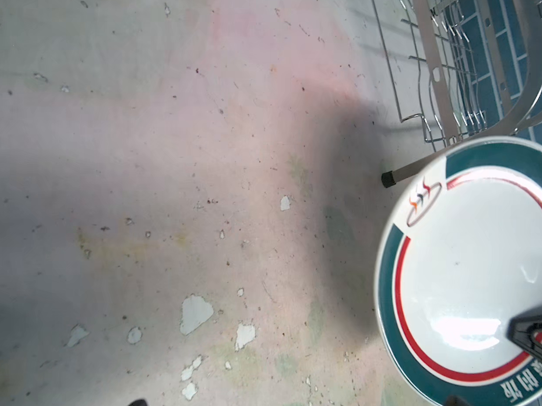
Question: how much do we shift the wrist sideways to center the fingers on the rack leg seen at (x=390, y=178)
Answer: Right 10.3 cm

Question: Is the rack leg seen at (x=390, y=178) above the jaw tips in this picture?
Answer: Yes

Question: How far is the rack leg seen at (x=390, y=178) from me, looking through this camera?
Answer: About 31.9 cm

